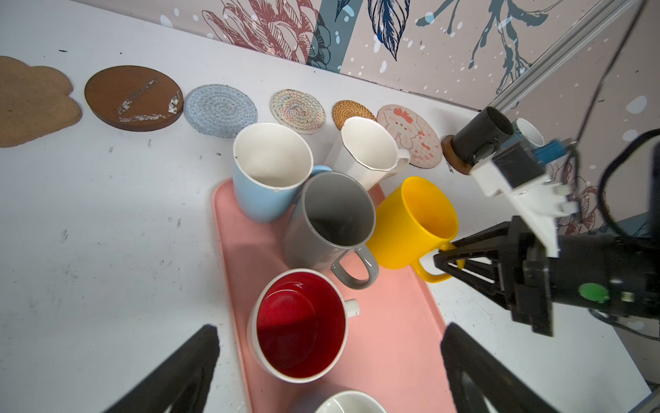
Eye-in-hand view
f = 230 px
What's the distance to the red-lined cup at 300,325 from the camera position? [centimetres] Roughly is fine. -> 27
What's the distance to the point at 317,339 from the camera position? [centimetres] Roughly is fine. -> 26
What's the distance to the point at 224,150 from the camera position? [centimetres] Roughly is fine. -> 35
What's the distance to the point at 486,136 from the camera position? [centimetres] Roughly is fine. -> 50
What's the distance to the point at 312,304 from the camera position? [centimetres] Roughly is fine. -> 28
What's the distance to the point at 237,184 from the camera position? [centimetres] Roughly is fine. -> 24
